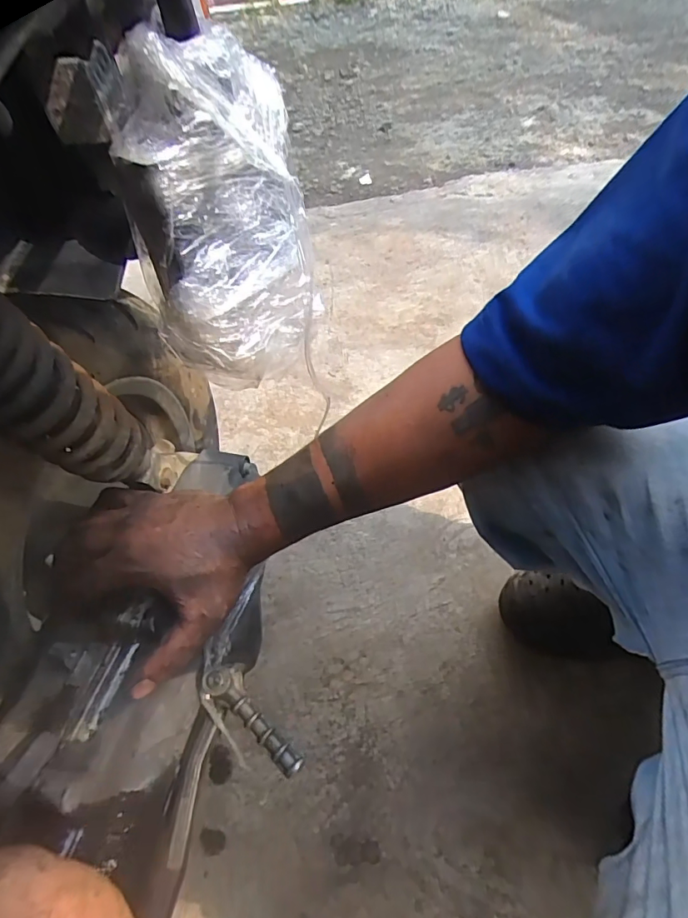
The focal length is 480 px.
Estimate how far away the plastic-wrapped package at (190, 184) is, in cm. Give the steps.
Opposite edges: (144, 22), (243, 389)
Actual size ≈ 19.3 cm
Size in pixels = √((243 − 144)² + (389 − 22)²) = 380 px
Depth = focal length × actual size ÷ size in pixels = 480 × 19.3 ÷ 380 = 24.4 cm
